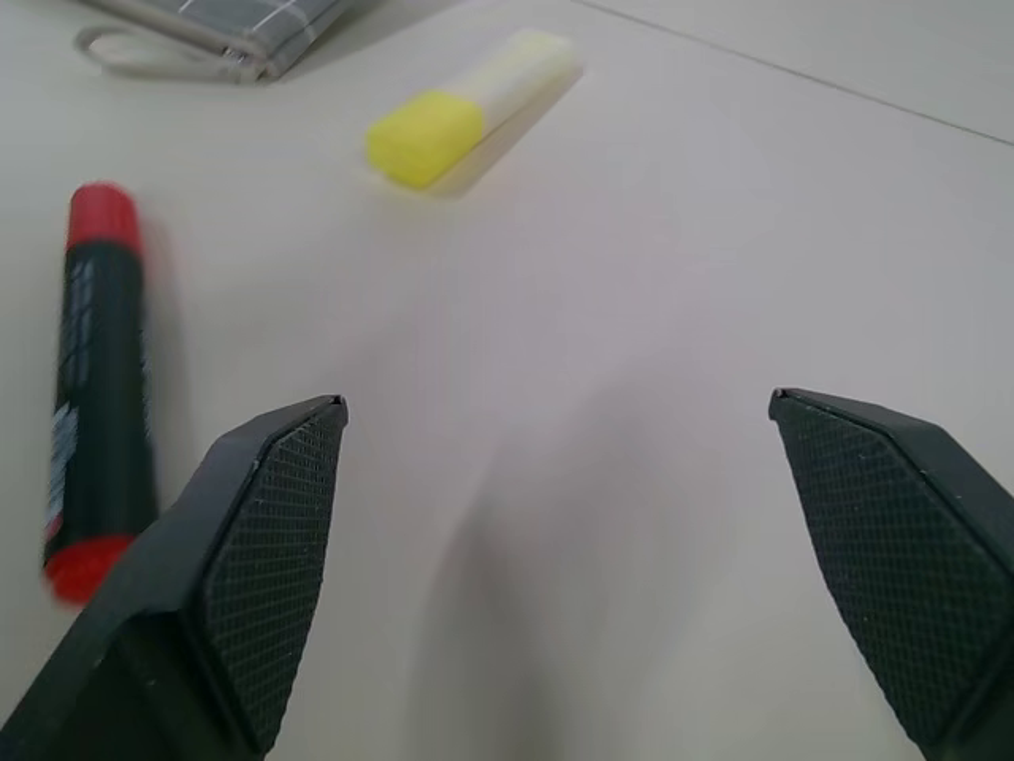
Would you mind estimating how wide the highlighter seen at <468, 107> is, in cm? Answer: ~2 centimeters
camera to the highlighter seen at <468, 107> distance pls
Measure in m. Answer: ~0.21 meters
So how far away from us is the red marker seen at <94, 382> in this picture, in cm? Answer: ~13 centimeters
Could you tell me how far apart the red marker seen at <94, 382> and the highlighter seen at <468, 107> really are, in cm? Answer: ~14 centimeters
